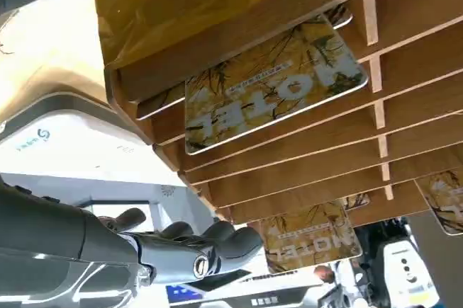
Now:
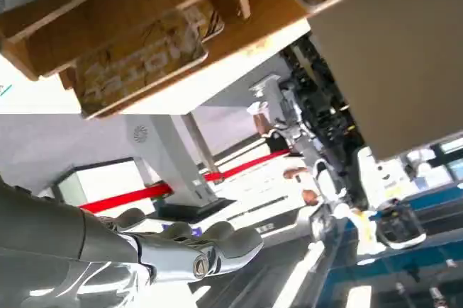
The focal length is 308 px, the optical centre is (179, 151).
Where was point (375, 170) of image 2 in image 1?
[401, 270]
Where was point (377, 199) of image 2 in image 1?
[400, 302]
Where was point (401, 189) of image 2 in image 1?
[428, 297]
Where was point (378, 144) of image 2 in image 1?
[452, 299]
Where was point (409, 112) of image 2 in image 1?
out of view
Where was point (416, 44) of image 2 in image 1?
out of view
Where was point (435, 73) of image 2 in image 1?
out of view
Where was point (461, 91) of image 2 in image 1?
out of view
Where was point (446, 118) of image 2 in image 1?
out of view
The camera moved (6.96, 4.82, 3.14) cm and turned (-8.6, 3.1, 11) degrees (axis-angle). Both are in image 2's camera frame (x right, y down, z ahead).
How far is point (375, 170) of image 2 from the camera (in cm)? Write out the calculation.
Match in image 1: (401, 270)
Lens distortion: small
Corrected for the turn = (401, 270) rotated by (8.6, -3.1, -11) degrees = (383, 177)
Shift in x = 383 - 375 = 8 px, too small to triangulate
Depth by eye ≈ 182.5 cm
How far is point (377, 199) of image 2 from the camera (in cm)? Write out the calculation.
Match in image 1: (400, 302)
Lens distortion: small
Corrected for the turn = (400, 302) rotated by (8.6, -3.1, -11) degrees = (384, 206)
Shift in x = 384 - 377 = 7 px, too small to triangulate
Depth by eye ≈ 181.7 cm
